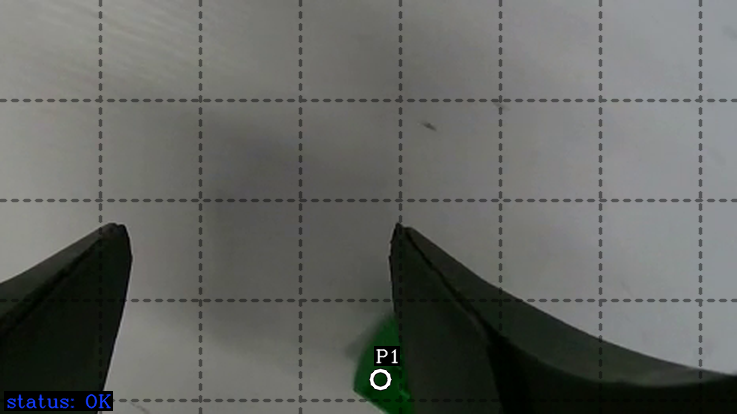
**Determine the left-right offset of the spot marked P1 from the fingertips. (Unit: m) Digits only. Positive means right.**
0.038

